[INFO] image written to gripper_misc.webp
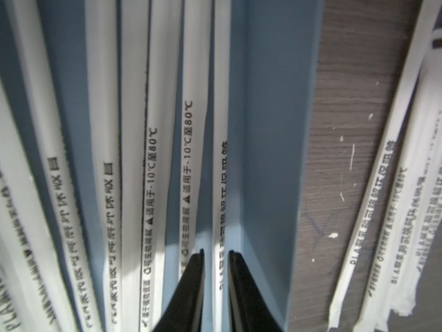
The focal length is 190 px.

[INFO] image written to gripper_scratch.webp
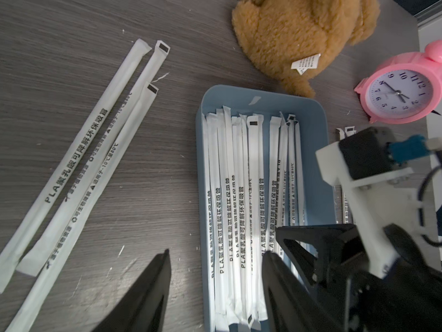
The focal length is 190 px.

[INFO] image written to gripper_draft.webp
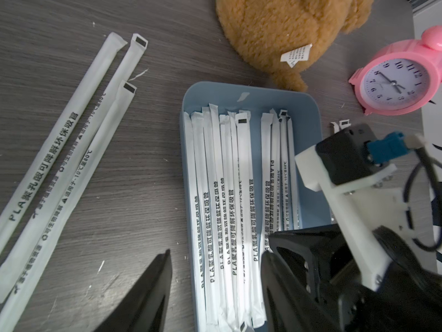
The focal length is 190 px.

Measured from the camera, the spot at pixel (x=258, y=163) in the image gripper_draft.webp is 24 cm away.
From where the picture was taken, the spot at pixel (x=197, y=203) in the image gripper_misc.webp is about 10 cm away.
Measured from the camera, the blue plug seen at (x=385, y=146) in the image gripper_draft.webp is 12 cm away.
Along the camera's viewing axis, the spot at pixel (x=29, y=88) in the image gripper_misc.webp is 7 cm out.
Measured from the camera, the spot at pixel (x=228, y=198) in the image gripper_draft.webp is 21 cm away.
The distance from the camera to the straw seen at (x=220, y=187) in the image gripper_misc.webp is 10 cm.
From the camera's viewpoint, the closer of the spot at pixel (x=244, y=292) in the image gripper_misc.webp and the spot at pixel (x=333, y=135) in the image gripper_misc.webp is the spot at pixel (x=244, y=292) in the image gripper_misc.webp.
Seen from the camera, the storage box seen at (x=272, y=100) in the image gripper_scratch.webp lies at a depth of 24 cm.
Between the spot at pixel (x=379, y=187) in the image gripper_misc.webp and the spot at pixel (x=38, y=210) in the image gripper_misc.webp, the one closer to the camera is the spot at pixel (x=38, y=210) in the image gripper_misc.webp.
